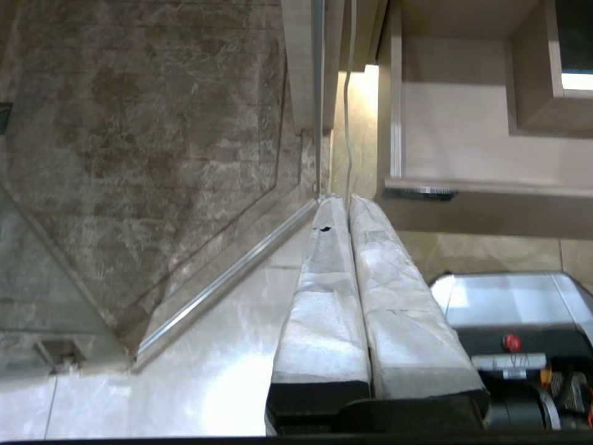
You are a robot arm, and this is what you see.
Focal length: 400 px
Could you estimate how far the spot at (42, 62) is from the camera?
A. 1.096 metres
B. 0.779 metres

A

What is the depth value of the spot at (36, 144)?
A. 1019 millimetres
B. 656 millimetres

A

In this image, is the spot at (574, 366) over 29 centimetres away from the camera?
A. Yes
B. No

A

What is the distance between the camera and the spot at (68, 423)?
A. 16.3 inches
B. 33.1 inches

B

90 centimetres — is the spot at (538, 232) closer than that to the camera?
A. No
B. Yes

B

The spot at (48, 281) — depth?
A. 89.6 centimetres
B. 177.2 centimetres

A

